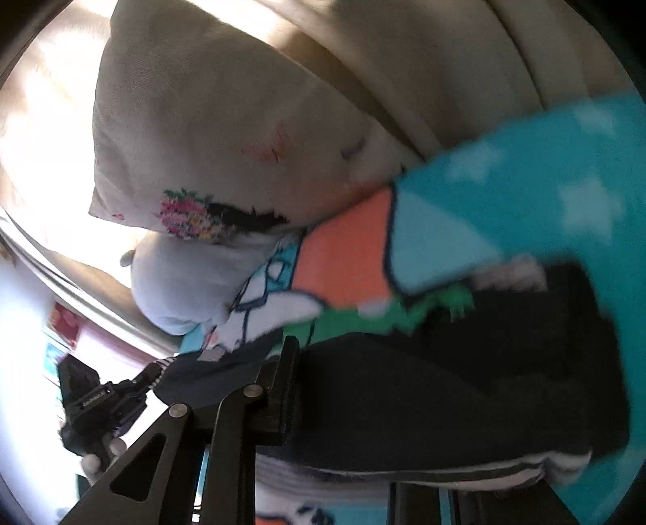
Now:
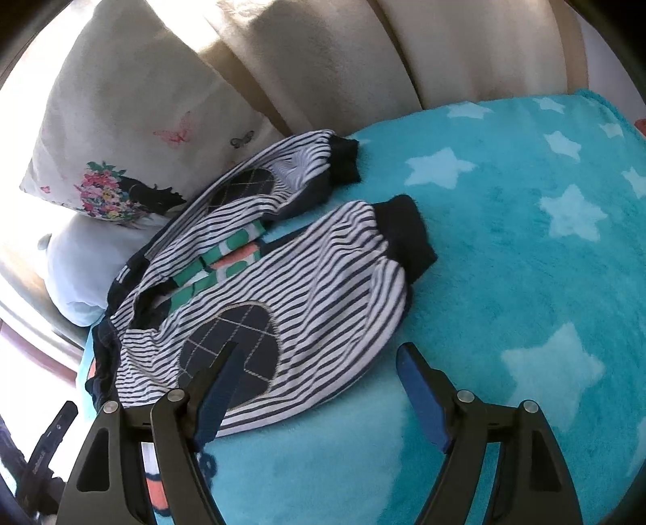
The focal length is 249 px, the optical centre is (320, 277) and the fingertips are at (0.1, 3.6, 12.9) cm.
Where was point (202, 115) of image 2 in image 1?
[300, 124]
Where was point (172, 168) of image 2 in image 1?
[271, 188]
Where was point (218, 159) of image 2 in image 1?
[329, 174]
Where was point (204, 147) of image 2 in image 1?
[309, 162]
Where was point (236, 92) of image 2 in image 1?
[338, 93]
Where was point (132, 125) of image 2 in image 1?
[210, 145]
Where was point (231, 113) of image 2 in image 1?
[336, 119]
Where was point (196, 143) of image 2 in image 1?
[297, 157]
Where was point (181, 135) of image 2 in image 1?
[276, 151]
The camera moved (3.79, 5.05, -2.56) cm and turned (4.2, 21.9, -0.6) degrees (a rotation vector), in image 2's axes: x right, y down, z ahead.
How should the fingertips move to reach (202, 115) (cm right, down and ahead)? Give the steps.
In image 1: (300, 124)
Lens distortion: too large to triangulate
Estimated depth: about 18.5 cm
Right of the camera: about -11.5 cm
Down from the camera: about -16.0 cm
From the fingertips = (right, down, depth) - fingertips = (-11.5, -16.0, 18.5) - (0.1, 3.6, 12.9) = (-11.6, -19.6, 5.6) cm
If I closed now, would that point be between the fingertips? no
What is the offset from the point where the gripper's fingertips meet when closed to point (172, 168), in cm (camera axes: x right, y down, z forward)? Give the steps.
In image 1: (271, 188)
Lens distortion: too large to triangulate
Estimated depth: about 21.4 cm
Right of the camera: about -15.9 cm
Down from the camera: about -11.8 cm
From the fingertips = (right, down, depth) - fingertips = (-15.9, -11.8, 21.4) - (0.1, 3.6, 12.9) = (-16.0, -15.4, 8.5) cm
If I closed now, would that point be between the fingertips? no
